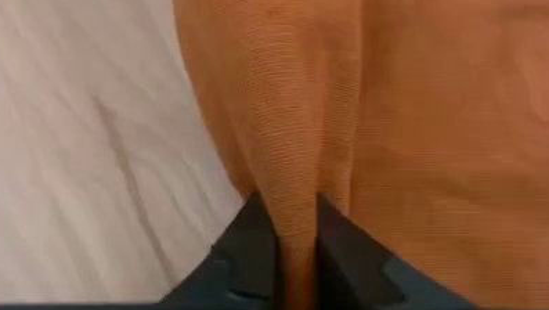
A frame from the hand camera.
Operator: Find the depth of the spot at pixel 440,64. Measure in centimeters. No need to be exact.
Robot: 13 centimeters.
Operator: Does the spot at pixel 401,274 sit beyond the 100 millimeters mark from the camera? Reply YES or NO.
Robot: NO.
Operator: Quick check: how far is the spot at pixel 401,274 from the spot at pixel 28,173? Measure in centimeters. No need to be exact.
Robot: 10 centimeters.
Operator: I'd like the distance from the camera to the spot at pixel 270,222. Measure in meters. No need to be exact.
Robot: 0.09 meters.
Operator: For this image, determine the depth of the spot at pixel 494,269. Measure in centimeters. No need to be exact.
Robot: 11 centimeters.
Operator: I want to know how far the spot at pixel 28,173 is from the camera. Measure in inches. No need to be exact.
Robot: 5 inches.
